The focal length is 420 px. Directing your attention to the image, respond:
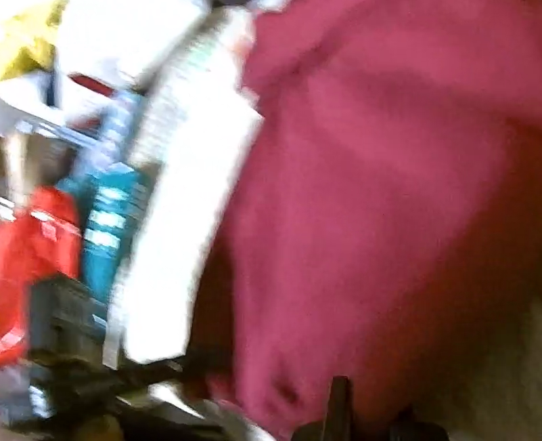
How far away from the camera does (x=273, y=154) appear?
324 mm

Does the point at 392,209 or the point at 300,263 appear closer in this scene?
the point at 392,209

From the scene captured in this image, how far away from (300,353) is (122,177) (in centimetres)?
68.3

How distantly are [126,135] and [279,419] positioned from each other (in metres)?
0.82

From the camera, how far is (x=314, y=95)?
302 millimetres

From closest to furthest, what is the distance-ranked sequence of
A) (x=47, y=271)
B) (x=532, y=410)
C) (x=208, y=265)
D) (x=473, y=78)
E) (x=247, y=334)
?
(x=532, y=410) → (x=473, y=78) → (x=247, y=334) → (x=208, y=265) → (x=47, y=271)

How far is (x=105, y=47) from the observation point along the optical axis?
82.7cm

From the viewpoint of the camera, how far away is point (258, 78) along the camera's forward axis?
412mm

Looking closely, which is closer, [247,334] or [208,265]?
[247,334]

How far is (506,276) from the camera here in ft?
0.41

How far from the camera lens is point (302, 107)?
312 millimetres

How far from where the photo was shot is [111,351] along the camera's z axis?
0.67 m

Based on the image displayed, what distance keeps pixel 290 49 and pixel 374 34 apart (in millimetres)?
121

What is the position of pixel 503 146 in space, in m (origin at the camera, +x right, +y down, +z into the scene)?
(0.082, -0.030, 0.135)

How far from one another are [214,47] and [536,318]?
2.831ft

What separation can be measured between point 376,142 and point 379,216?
4.8 cm

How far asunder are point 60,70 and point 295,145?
2.578 feet

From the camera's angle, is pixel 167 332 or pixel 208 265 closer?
pixel 208 265

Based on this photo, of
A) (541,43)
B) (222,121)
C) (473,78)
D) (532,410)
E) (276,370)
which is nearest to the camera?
(532,410)

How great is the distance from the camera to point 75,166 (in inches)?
44.29

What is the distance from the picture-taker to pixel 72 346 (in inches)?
11.77

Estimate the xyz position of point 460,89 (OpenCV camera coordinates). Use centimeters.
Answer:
(8.4, -6.4, 17.4)

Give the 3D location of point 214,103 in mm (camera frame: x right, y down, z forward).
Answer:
(-96, -187, 658)
